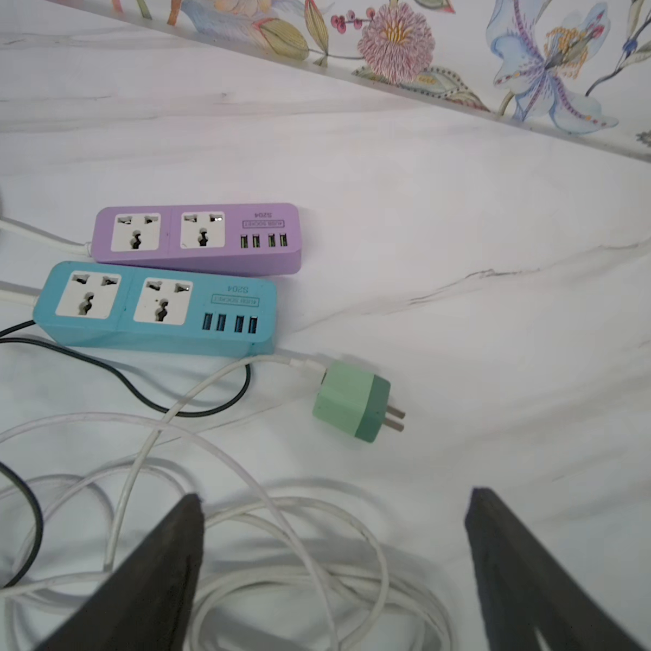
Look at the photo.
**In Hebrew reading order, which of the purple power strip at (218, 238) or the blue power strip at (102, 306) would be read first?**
The purple power strip

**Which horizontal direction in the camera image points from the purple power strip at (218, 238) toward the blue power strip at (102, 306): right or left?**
Left

